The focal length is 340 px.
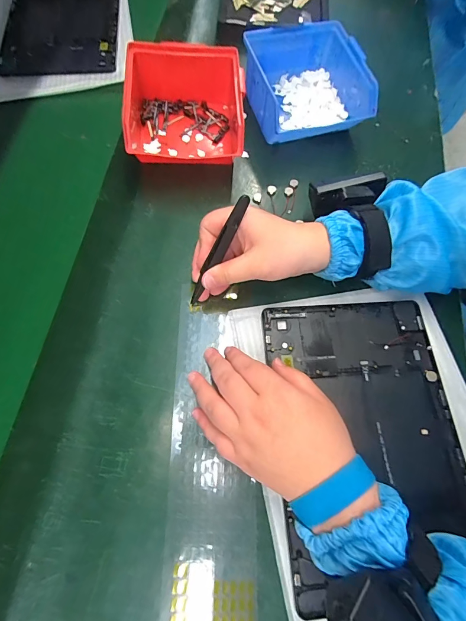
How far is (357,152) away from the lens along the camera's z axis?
0.416 meters

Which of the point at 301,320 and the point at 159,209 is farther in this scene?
the point at 159,209

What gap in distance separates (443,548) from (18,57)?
70.4cm

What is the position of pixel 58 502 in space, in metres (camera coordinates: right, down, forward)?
(-0.136, 0.149, 0.267)

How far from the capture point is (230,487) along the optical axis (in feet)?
0.904

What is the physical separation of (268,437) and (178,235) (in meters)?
0.225

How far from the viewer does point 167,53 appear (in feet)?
1.241

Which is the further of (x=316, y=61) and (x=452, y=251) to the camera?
(x=316, y=61)

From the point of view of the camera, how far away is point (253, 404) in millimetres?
255

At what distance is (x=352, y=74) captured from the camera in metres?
0.403

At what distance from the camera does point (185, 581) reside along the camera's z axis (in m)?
0.256

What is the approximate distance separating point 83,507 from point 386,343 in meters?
0.295

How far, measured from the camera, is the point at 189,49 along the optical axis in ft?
1.239

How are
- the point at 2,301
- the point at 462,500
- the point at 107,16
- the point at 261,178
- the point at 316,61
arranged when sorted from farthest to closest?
the point at 107,16, the point at 316,61, the point at 261,178, the point at 2,301, the point at 462,500

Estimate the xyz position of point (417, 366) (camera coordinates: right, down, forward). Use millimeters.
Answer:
(171, 52, 318)

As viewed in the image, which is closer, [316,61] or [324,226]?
[324,226]

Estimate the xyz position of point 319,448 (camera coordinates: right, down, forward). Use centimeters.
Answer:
(5.9, 9.5, 23.7)

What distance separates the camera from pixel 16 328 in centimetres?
33.0

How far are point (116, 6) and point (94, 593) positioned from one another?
27.89 inches

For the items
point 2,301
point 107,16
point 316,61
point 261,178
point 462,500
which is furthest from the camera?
point 107,16

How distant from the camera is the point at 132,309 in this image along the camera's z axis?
328mm

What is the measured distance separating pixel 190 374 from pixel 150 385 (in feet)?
0.122

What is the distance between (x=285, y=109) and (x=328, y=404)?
37.1cm
